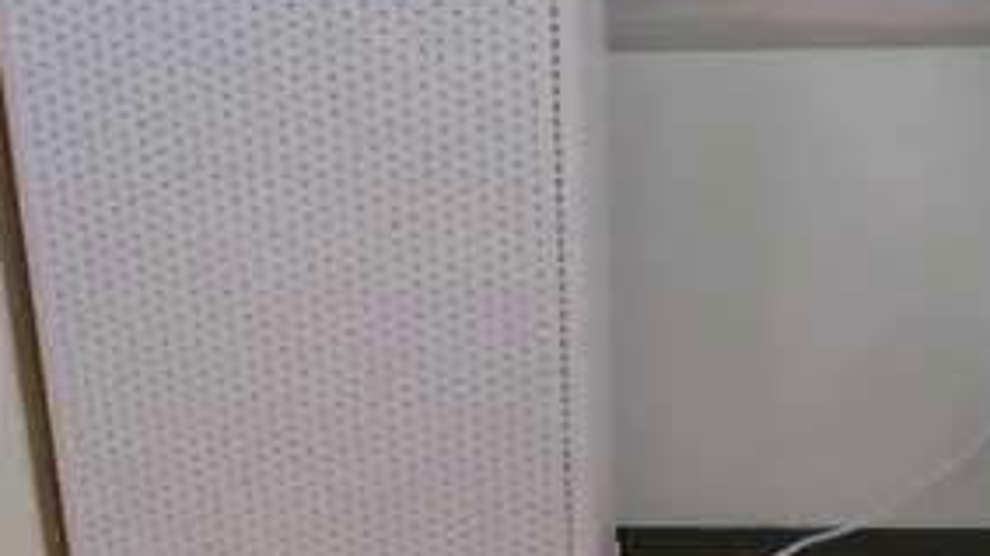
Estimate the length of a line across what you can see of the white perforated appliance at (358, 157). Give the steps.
Real size: about 56.1 cm
Edge pixels: (17, 168), (601, 150)
Size in the image = sqrt((601 - 17)^2 + (168 - 150)^2) = 584 px
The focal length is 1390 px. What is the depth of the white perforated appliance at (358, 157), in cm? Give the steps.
Depth = focal length * real size / size in the image = 1390 * 56.1 / 584 = 133.5 cm
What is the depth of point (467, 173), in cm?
129.6
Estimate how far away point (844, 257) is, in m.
1.79
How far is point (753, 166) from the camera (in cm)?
176.3
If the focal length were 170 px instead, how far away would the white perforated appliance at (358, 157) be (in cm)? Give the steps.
Depth = focal length * real size / size in the image = 170 * 56.1 / 584 = 16.3 cm
